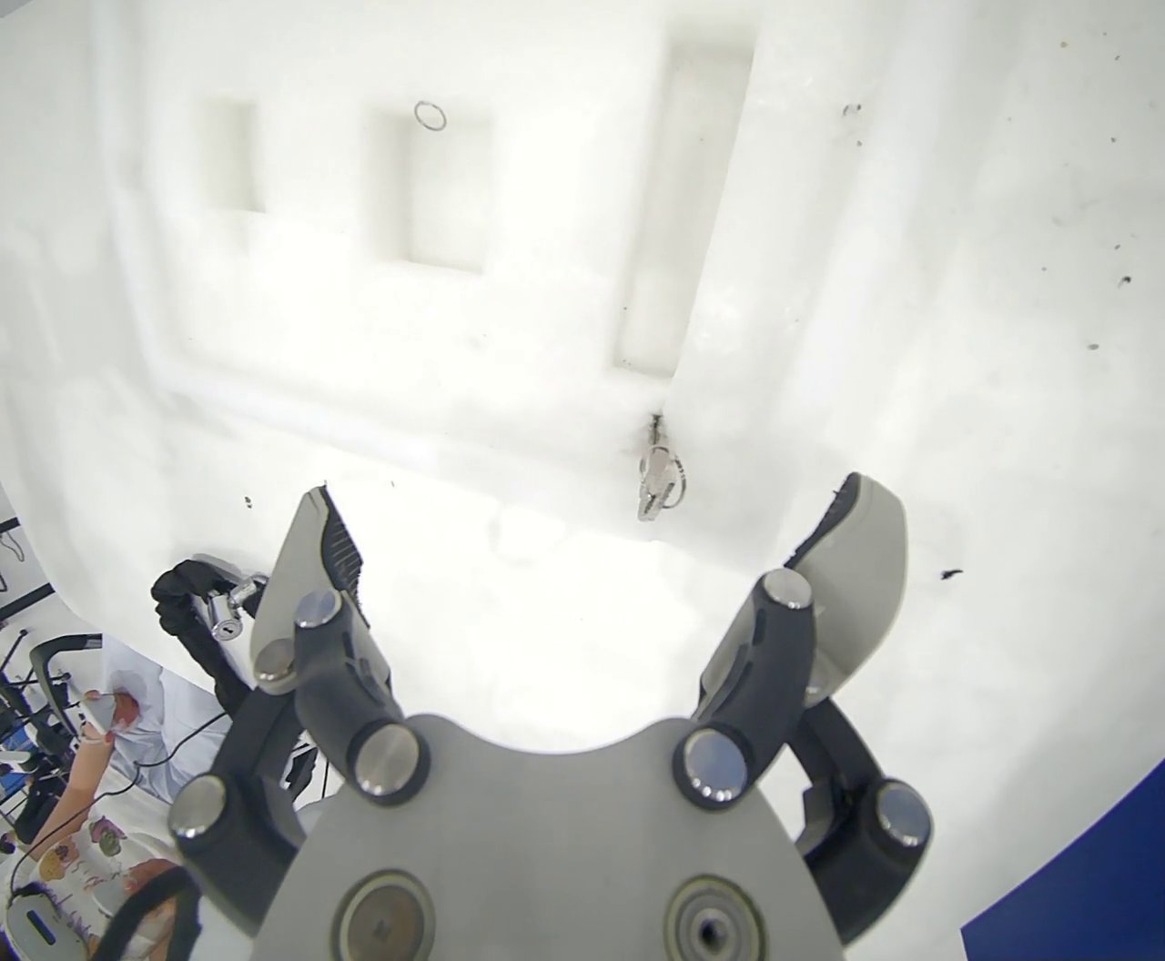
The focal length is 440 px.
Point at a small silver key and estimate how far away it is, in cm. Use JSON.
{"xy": [658, 469], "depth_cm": 14.6}
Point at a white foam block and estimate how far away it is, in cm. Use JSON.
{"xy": [510, 347], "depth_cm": 15.8}
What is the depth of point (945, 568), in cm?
16.8
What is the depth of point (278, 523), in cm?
30.0
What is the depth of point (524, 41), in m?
0.120
